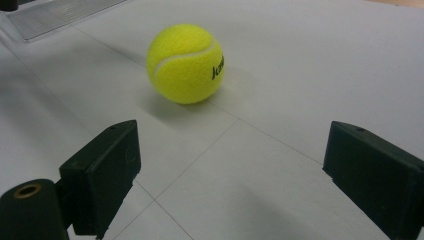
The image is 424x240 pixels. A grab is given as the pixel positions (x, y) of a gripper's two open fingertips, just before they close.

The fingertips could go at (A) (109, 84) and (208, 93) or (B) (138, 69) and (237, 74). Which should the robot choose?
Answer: B

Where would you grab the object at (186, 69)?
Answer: [[141, 63], [235, 81]]

